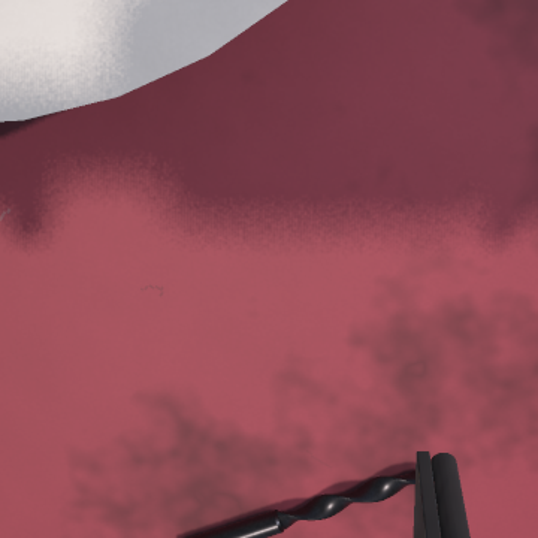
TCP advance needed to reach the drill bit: 65 mm.
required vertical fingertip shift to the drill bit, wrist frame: Down by 49 mm.
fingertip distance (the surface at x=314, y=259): 73 mm.
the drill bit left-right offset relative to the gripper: Right by 25 mm.
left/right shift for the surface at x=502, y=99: Right by 61 mm.
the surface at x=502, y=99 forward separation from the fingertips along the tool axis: 67 mm.
